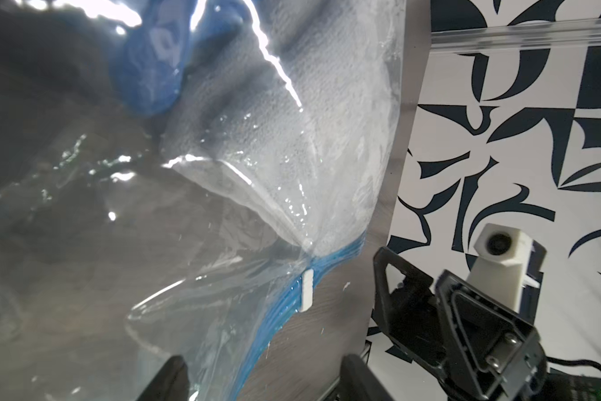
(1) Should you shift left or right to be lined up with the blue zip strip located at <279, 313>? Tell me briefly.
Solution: The blue zip strip located at <279, 313> lies to the gripper's right.
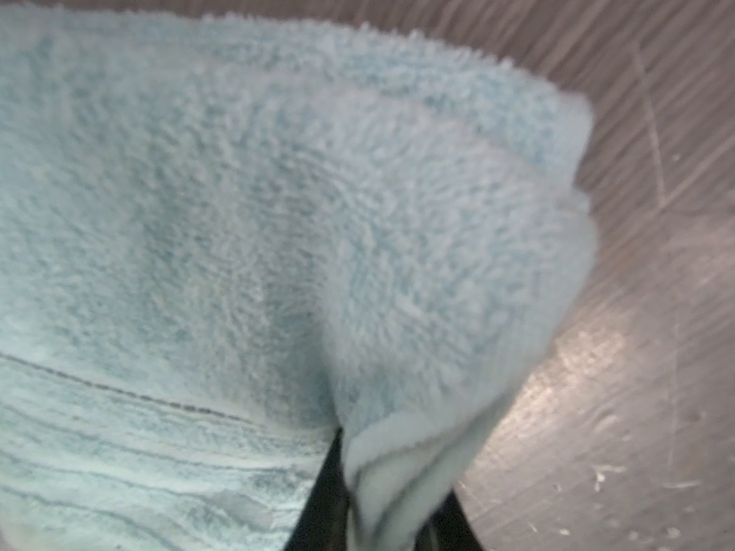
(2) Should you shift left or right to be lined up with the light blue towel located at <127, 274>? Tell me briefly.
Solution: The light blue towel located at <127, 274> lies to the gripper's left.
